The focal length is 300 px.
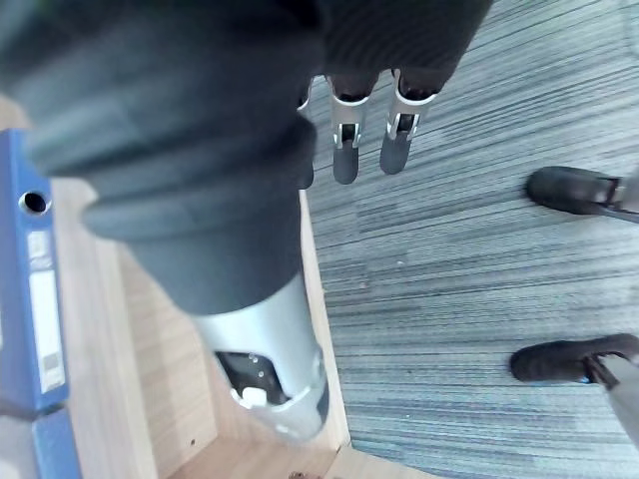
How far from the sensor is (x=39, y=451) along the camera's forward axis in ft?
1.081

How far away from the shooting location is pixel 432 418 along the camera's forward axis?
62.3 centimetres

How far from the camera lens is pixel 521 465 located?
1.829 ft

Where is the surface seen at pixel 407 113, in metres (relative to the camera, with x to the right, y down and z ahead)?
(0.041, -0.057, 0.127)

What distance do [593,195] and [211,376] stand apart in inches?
34.13

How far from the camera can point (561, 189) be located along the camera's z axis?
1.569 feet

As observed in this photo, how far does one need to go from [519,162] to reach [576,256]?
0.181 meters

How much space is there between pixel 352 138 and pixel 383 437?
2.370 ft

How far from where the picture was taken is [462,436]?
0.600m

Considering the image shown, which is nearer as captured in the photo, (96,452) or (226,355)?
(226,355)

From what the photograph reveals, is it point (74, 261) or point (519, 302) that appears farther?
point (519, 302)

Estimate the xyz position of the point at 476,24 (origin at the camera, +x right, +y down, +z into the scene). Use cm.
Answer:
(3.2, -4.3, 5.8)

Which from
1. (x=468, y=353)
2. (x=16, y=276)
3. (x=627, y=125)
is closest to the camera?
(x=16, y=276)

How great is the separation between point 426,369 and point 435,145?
446 millimetres

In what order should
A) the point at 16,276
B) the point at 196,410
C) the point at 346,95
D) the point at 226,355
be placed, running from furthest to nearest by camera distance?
1. the point at 196,410
2. the point at 16,276
3. the point at 346,95
4. the point at 226,355

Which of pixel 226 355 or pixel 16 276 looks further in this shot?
pixel 16 276

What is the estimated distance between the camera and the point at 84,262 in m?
0.317

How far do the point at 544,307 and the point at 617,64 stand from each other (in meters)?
0.394

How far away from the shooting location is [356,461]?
24.22 inches

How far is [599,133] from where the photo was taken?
464 millimetres

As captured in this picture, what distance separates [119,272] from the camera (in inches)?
12.46

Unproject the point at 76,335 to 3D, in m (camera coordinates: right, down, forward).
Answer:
(-0.260, 0.096, 0.336)

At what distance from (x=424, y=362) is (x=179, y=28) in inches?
27.12
